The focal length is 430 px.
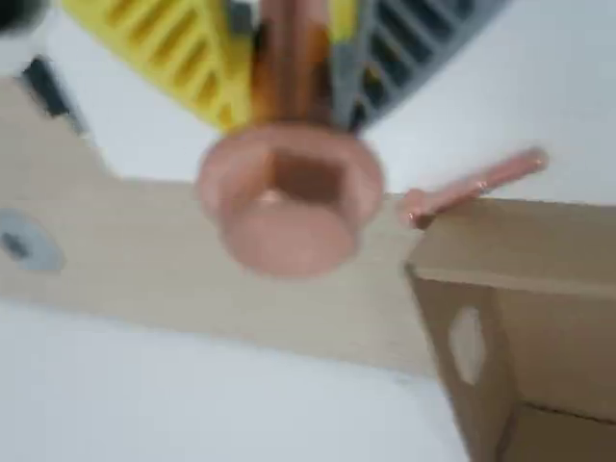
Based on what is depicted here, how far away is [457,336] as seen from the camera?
40.9cm

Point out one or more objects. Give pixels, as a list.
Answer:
- bolt (289, 198)
